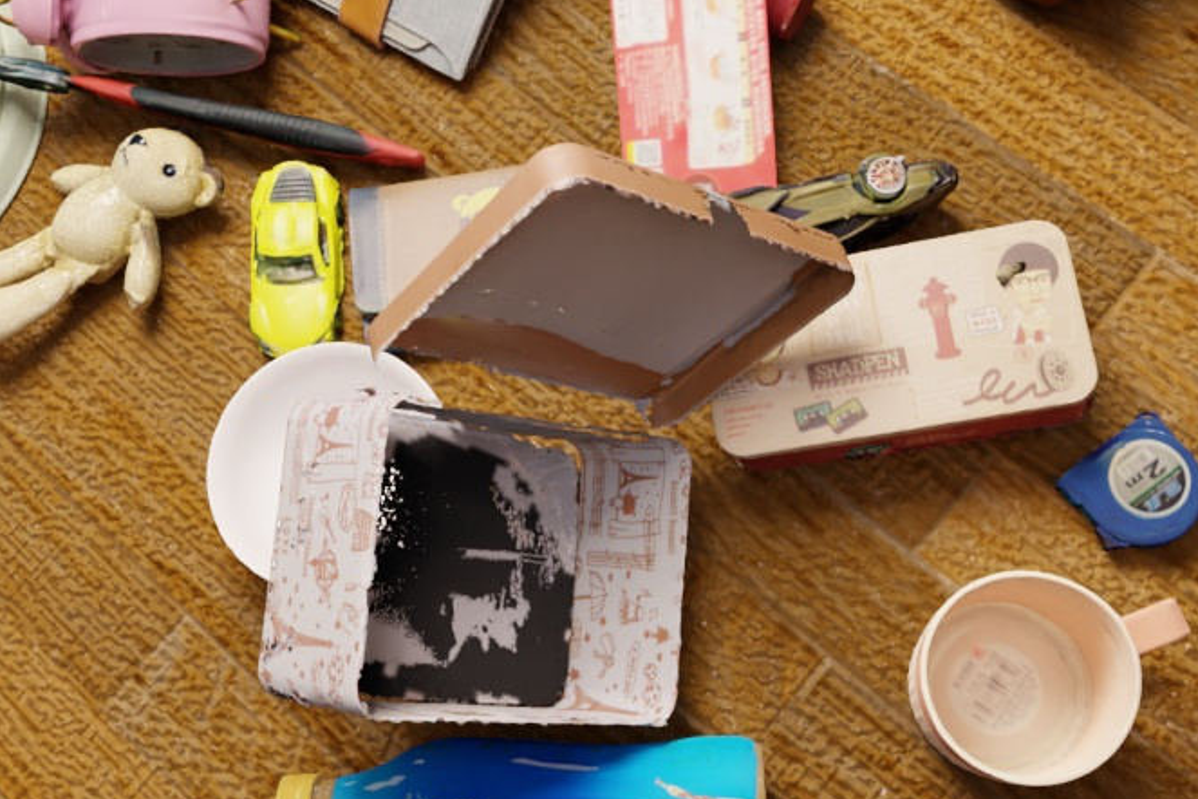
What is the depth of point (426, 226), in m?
0.824
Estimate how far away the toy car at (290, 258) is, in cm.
85.4
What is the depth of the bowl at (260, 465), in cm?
79.8
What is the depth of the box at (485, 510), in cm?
70.0
